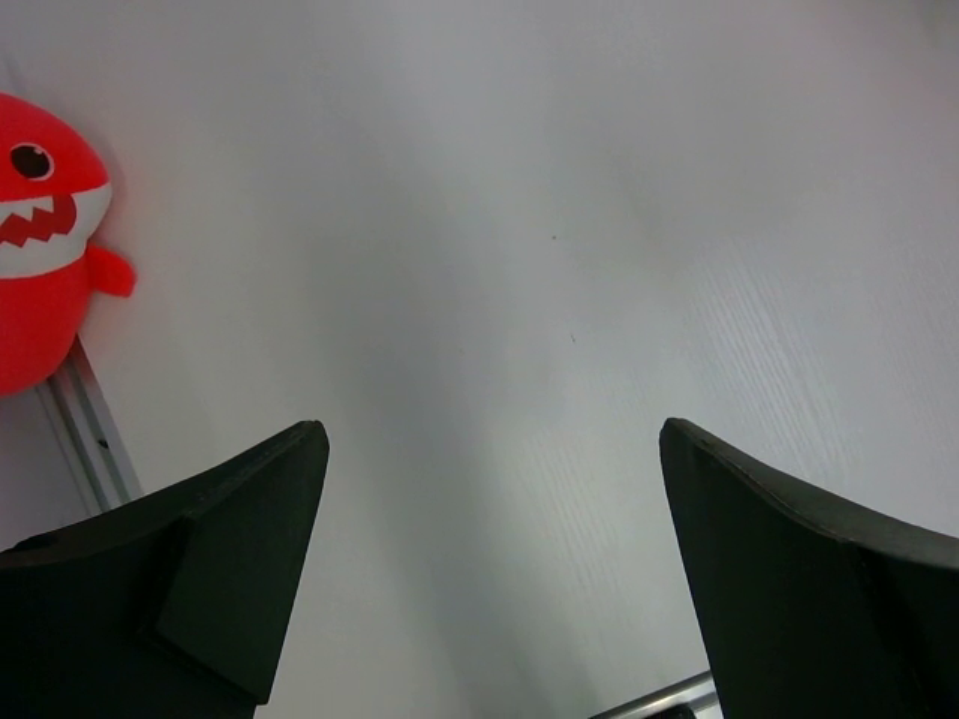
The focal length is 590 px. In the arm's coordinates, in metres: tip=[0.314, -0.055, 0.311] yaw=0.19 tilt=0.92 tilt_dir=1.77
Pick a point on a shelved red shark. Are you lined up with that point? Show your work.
Shelved red shark: pixel (54, 183)
Where the gripper would land if lowered straight down: (502, 403)
Error right in the image: about -0.292 m
Error up in the image: about 0.147 m
Image right, in the arm's axes = (cos(yaw), sin(yaw)) = (cos(0.19), sin(0.19)) = (0.982, 0.189)
Image up, in the arm's axes = (-sin(yaw), cos(yaw)) = (-0.189, 0.982)
Move = error right * image right + error up * image up = -0.292 * (0.982, 0.189) + 0.147 * (-0.189, 0.982) = (-0.315, 0.089) m
Goal = tip + move = (0.314, -0.055) + (-0.315, 0.089) = (-0.001, 0.034) m
Distance to move = sqrt((-0.315)^2 + 0.089^2) = 0.327 m
Lined up (within 0.02 m)? 0.327 >= 0.02, so no
